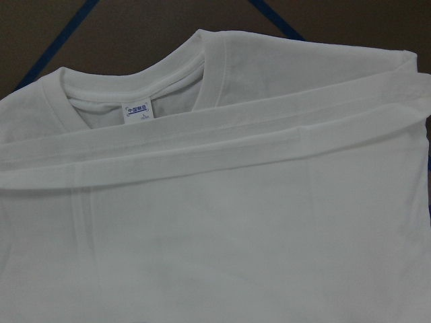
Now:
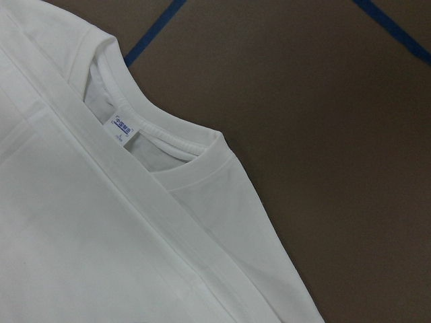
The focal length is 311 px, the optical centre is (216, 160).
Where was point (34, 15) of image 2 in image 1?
out of view
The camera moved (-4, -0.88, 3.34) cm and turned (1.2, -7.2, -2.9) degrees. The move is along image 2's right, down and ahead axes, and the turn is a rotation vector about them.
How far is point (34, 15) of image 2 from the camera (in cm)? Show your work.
In image 1: out of view, so can't triangulate
Estimated depth ≈ 32.7 cm
